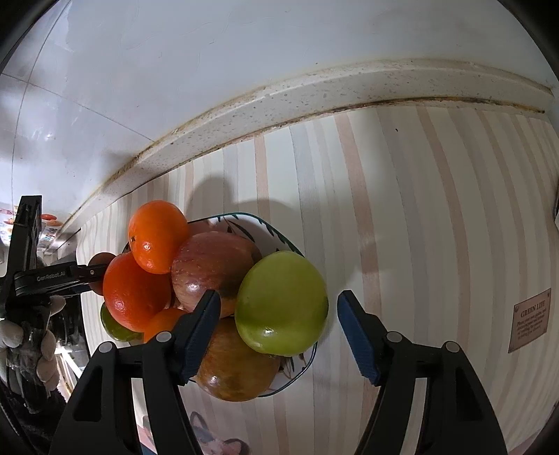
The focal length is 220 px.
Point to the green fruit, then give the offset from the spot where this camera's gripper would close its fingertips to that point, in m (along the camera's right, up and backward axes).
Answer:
(281, 303), offset (0.001, 0.005, 0.029)

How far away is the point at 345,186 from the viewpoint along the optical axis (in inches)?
6.70

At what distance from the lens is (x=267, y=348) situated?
102 mm

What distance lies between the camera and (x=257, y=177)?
202 mm

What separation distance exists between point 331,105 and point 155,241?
0.196m

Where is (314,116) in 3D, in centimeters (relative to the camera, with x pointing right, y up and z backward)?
(3.6, 11.9, -18.7)

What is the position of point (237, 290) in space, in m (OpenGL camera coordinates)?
(-0.026, -0.033, -0.133)

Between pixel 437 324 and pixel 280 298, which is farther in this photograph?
pixel 437 324

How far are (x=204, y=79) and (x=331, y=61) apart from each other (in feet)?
0.356

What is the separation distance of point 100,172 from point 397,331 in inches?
16.22

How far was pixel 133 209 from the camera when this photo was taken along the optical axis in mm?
284

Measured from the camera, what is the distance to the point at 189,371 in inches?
2.63

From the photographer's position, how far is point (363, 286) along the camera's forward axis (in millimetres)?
156

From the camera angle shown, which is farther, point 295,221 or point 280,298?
point 295,221

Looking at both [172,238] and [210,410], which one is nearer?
[172,238]

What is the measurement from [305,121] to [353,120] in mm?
48

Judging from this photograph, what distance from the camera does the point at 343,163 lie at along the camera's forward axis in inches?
6.79

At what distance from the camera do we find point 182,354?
0.067 metres
